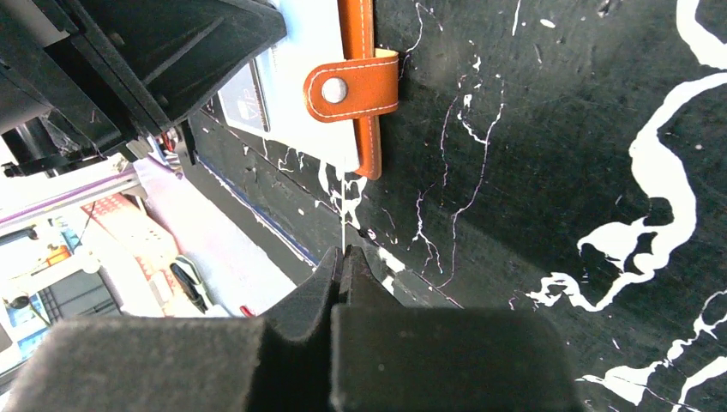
Q1. Report the depth value at the point at (x=556, y=199).
A1. about 130 millimetres

Q2. camera to the point at (x=606, y=371) distance pls
A2. about 145 millimetres

Q3. Could you figure out which of the point at (x=213, y=120) and the point at (x=368, y=79) is farther away?
A3. the point at (x=213, y=120)

